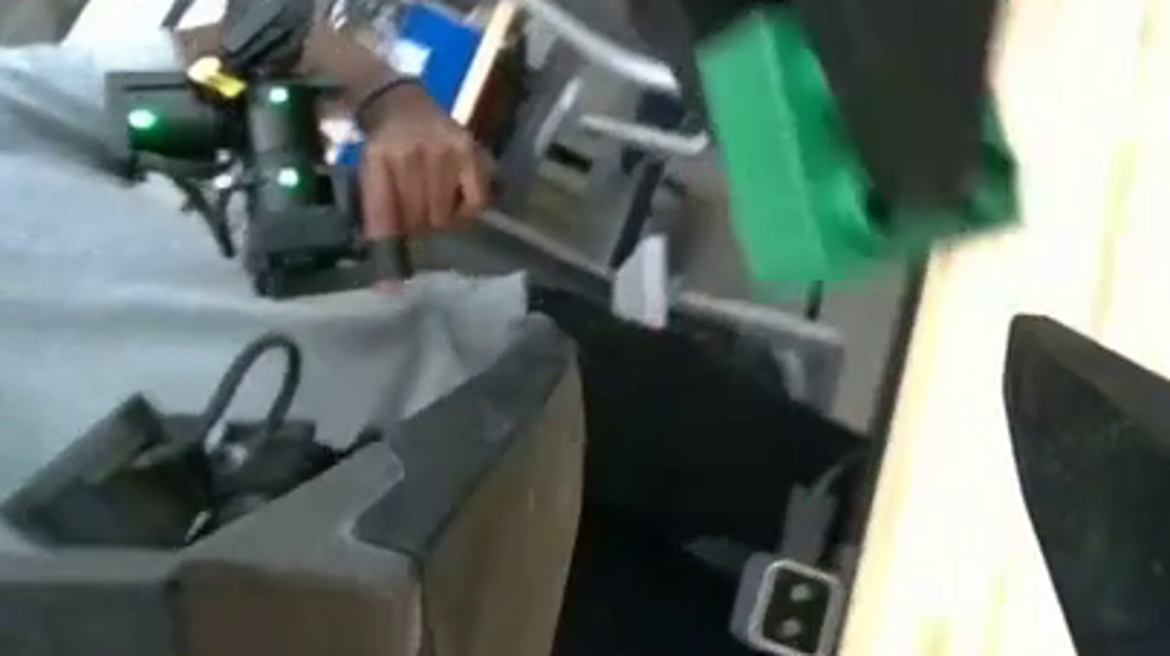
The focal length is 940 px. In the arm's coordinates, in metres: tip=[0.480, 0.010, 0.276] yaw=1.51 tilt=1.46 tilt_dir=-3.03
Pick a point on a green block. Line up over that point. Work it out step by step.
Green block: at (813, 226)
Spot straight below the gripper: below the picture
Gap right in the picture ≈ 0.013 m
Gap up in the picture ≈ 0.008 m
Picture right, in the arm's axes = (cos(yaw), sin(yaw)) = (cos(1.51), sin(1.51)) = (0.061, 0.998)
Picture up, in the arm's axes = (-sin(yaw), cos(yaw)) = (-0.998, 0.061)
Move = gap right × picture right + gap up × picture up = 0.013 × (0.061, 0.998) + 0.008 × (-0.998, 0.061) = (-0.007, 0.013) m
New position = tip + move = (0.480, 0.010) + (-0.007, 0.013) = (0.473, 0.023) m
Length of the move = √((-0.007)² + 0.013²) = 0.015 m
Lined up to begin with (within 0.02 m)? 0.015 < 0.02, so yes
